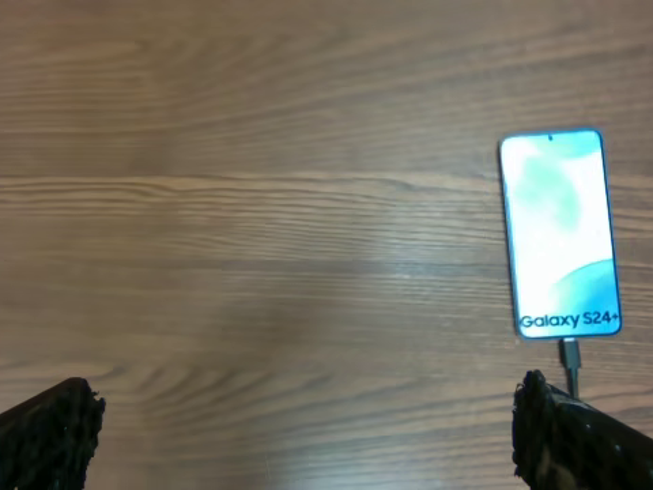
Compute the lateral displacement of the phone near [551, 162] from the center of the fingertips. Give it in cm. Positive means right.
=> 18.7
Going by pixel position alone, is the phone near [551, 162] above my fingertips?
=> yes
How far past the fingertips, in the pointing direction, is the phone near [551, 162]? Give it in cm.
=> 26.3
